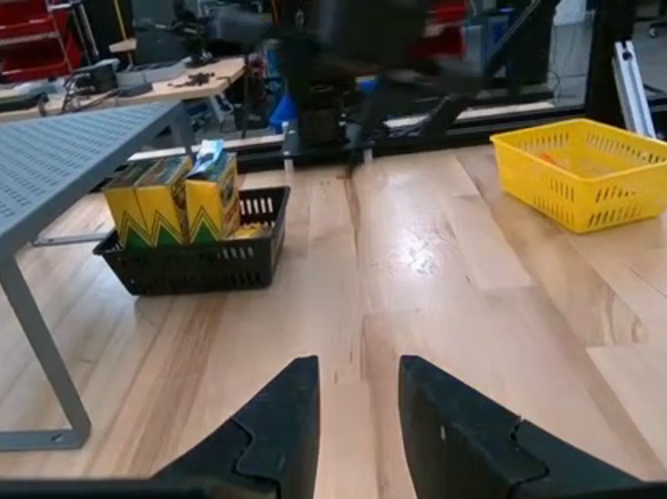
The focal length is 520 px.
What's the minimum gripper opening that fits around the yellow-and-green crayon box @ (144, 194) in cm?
6.3
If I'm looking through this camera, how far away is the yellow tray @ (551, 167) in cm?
45.5
